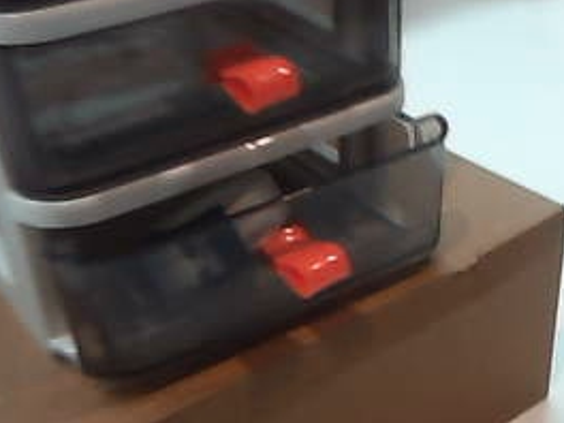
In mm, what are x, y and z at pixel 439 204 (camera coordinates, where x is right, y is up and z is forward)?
(51, 3, 318)

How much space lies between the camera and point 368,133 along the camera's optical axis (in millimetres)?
309

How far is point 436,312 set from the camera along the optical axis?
12.98 inches

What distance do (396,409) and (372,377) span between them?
22 mm

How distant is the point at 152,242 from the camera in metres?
0.275

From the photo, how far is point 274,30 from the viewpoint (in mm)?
283

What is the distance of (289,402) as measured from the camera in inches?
11.98

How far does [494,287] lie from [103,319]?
144mm

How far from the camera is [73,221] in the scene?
0.266 meters

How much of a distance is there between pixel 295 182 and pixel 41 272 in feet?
0.267

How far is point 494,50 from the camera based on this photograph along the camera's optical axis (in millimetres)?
737

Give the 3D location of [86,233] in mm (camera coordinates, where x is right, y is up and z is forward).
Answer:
(-53, -7, 273)

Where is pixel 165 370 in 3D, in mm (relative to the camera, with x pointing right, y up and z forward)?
(-34, -47, 284)

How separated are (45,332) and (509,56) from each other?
20.21 inches

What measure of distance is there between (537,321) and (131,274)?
0.174 metres

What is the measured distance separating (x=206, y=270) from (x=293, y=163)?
51 millimetres

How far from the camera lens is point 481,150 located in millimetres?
597

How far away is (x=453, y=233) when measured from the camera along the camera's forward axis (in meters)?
0.344
